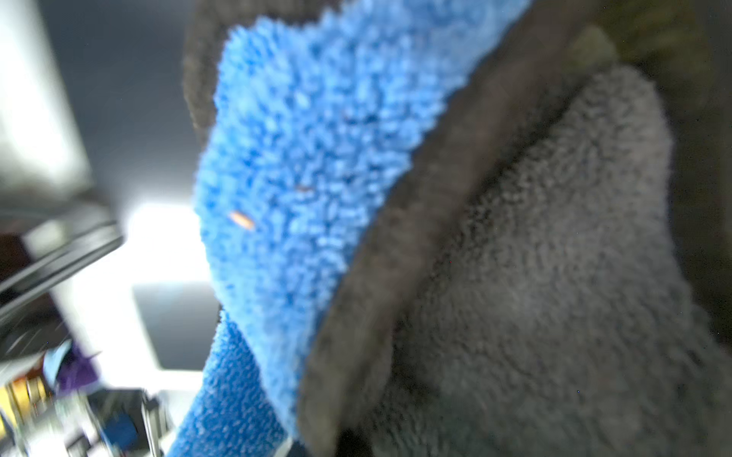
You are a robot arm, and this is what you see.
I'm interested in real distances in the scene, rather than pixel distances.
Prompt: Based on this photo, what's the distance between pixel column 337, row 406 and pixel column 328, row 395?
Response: Approximately 0.3 cm.

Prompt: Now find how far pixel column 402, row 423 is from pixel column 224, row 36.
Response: My estimate is 9.6 cm.

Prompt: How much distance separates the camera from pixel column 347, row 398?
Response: Maybe 5.6 cm.

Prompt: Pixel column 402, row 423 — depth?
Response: Its depth is about 6.2 cm.

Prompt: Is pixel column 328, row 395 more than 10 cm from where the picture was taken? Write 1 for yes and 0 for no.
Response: 0

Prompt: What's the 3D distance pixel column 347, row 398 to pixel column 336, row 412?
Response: My estimate is 0.3 cm.

